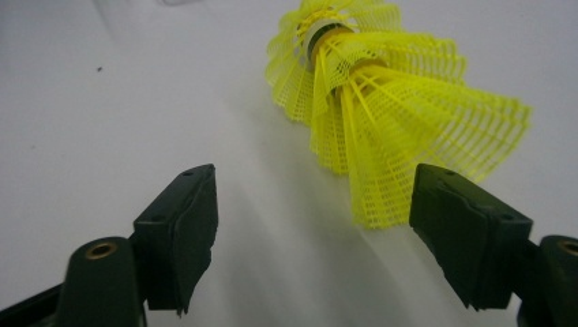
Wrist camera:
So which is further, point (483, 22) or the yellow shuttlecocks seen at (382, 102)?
I think point (483, 22).
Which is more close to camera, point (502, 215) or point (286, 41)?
The nearer one is point (502, 215).
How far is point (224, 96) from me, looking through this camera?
I'd say 16.1 centimetres.
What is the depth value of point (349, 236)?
It's roughly 12.1 centimetres from the lens.
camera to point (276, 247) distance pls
Somewhere near 11.7 centimetres.
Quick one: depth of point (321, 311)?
10.5 centimetres, roughly.
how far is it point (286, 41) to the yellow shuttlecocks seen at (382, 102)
~6.5 centimetres
